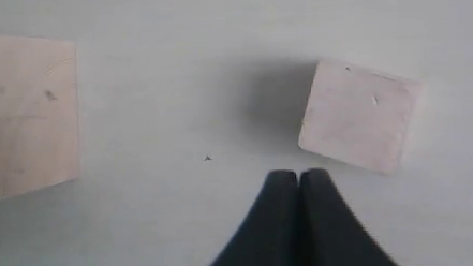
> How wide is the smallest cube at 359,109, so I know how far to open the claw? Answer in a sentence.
The span of the smallest cube at 359,109 from edge to edge is 4.1 cm.
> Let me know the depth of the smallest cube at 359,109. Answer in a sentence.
In this image, the depth of the smallest cube at 359,109 is roughly 21.3 cm.
